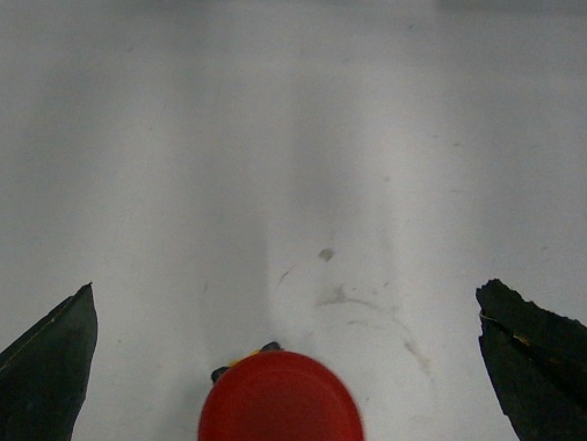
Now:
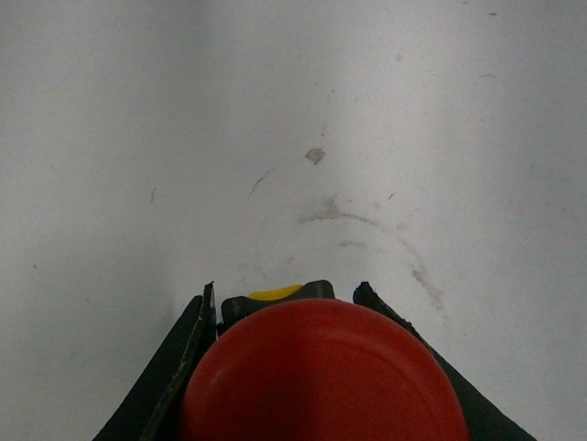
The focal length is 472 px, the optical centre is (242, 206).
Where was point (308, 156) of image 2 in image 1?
[321, 255]
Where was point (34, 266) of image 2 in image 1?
[116, 341]
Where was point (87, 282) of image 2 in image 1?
[157, 353]
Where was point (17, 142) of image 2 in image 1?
[104, 247]
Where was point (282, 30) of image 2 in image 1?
[299, 160]
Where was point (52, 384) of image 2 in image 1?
[131, 434]
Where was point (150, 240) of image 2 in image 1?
[203, 321]
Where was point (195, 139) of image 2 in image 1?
[236, 243]
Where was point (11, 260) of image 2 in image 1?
[99, 337]
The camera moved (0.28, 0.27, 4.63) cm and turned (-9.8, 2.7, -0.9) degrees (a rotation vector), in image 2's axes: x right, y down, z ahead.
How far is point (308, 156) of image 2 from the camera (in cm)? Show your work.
Match in image 1: (321, 255)
Lens distortion: small
Without the rotation = (321, 255) rotated by (9.8, -2.7, 0.9) degrees = (298, 175)
Parallax in y = 175 - 156 = 19 px
Pixels from centre = 175 - 206 = -31 px
Depth = (focal length · move down - pixels from centre · move ahead) / parallax = (472 · 0.27 - (-31) · 4.63) / 19 = (127.44 - (-143.53)) / 19 = 270.97 / 19 = 14.3 cm
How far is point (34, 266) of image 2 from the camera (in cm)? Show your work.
Match in image 1: (116, 341)
Lens distortion: small
Without the rotation = (116, 341) rotated by (9.8, -2.7, 0.9) degrees = (95, 256)
Parallax in x = 95 - 34 = 61 px
Pixels from centre = 95 - 242 = -147 px
Depth = (focal length · move right - pixels from centre · move ahead) / parallax = (472 · 0.28 - (-147) · 4.63) / 61 = (132.16 - (-680.61)) / 61 = 812.77 / 61 = 13.3 cm
